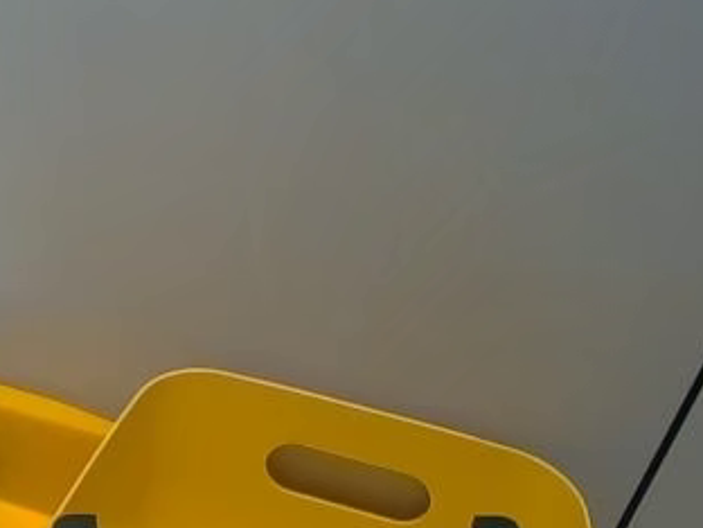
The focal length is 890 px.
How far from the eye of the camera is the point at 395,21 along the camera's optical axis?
0.338 m

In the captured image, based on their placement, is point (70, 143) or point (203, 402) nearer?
point (70, 143)

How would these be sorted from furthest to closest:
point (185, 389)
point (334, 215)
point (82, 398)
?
point (82, 398)
point (185, 389)
point (334, 215)

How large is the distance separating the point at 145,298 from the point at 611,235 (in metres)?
0.203

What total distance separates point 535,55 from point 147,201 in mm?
168

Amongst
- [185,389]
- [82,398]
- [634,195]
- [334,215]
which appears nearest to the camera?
[634,195]

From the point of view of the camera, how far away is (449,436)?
0.404m

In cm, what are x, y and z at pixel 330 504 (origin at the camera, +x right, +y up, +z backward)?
(-1.1, -11.8, -42.9)

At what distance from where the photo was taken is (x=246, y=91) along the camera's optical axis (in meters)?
0.358

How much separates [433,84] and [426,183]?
0.039m

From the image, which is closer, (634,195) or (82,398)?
(634,195)

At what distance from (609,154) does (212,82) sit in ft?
0.501

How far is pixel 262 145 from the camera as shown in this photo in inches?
14.44

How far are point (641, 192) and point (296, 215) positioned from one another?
13.3 cm

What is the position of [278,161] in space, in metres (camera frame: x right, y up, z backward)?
(-0.031, 0.041, -0.369)

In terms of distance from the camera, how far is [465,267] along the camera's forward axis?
0.375 meters

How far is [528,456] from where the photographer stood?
40.1cm

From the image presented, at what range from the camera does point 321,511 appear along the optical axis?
43.0 cm

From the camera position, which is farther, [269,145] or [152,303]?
[152,303]

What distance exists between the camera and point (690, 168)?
0.343m

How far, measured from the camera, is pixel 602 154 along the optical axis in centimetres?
34.6

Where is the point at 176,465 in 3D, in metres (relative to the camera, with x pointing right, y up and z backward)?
(-0.086, -0.099, -0.425)

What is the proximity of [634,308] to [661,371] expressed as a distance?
0.105 ft
